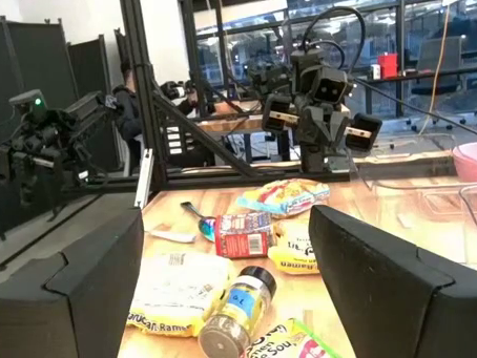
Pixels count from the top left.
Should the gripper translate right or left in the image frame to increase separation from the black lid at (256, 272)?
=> Left
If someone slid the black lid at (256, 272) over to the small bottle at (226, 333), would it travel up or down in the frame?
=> Down
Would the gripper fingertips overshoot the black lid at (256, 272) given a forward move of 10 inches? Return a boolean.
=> True
